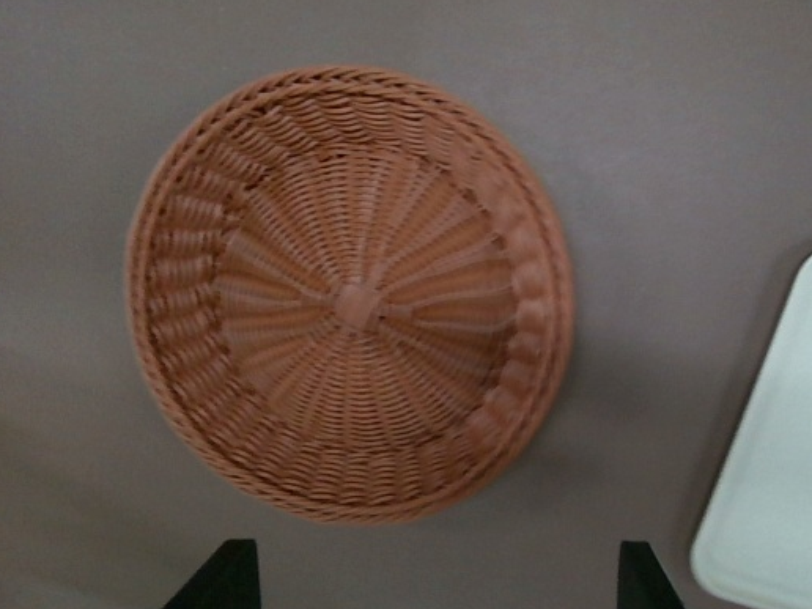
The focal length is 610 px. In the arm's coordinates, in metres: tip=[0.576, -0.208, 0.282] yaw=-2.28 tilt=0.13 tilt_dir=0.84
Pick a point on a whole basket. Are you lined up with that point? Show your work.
Whole basket: pixel (353, 288)
Where the gripper would land: (515, 370)
Gap right in the image ~ -0.116 m
Gap up in the image ~ 0.054 m
Image right, in the arm's axes = (cos(yaw), sin(yaw)) = (cos(-2.28), sin(-2.28)) = (-0.651, -0.759)
Image up, in the arm's axes = (-sin(yaw), cos(yaw)) = (0.759, -0.651)
Move = gap right * image right + gap up * image up = -0.116 * (-0.651, -0.759) + 0.054 * (0.759, -0.651) = (0.117, 0.053) m
Target = tip + move = (0.576, -0.208) + (0.117, 0.053) = (0.693, -0.155) m
Distance to move = sqrt(0.117**2 + 0.053**2) = 0.128 m
Lined up (within 0.02 m)? 0.128 >= 0.02, so no
